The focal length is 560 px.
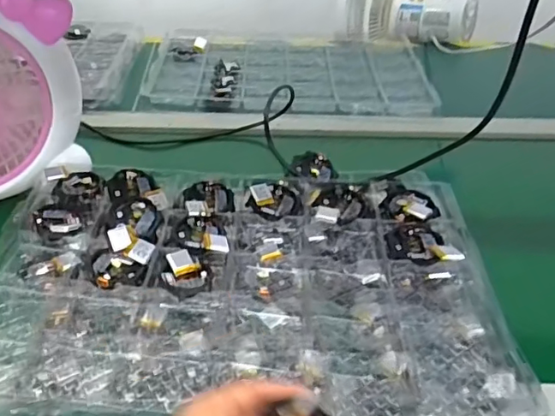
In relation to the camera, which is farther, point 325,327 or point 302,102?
point 302,102

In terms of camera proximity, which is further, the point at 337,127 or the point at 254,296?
the point at 337,127

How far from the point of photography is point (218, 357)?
1.434ft

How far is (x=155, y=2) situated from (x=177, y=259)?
1.900m

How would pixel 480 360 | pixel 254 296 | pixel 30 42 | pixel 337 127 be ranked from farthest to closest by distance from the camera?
pixel 337 127, pixel 30 42, pixel 254 296, pixel 480 360

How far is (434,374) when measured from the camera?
17.53 inches

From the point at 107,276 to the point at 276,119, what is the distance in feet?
1.306

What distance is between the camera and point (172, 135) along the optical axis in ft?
2.617

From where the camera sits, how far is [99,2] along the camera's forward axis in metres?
2.204

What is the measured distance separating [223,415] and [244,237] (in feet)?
0.863

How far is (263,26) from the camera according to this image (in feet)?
6.619

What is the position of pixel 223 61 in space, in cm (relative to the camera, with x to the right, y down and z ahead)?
(-9.6, -25.5, 97.2)

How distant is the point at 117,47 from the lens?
3.168 ft

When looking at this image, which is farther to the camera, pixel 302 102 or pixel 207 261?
pixel 302 102

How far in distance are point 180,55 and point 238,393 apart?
76.6 cm

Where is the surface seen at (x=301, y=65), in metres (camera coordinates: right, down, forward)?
(0.038, -0.241, 0.962)

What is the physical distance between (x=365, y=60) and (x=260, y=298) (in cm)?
63.7

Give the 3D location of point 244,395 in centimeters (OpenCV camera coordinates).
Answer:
(-2.1, 11.5, 34.7)

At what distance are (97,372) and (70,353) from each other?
2.7cm

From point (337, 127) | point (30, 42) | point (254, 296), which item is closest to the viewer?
point (254, 296)

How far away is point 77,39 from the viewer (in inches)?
38.85

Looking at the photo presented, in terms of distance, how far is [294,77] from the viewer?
937mm

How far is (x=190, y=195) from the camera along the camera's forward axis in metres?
0.599
